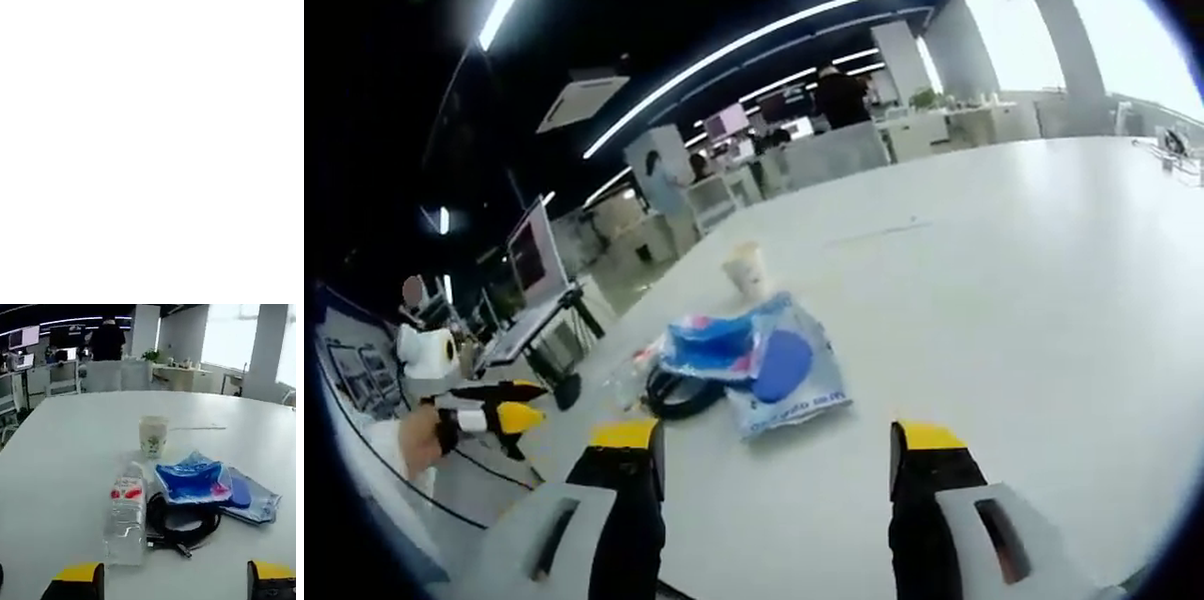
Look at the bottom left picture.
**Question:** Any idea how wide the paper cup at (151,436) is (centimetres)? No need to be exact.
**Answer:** Best guess: 6 centimetres.

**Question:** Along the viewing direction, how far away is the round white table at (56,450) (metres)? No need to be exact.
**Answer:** 0.43 metres from the camera.

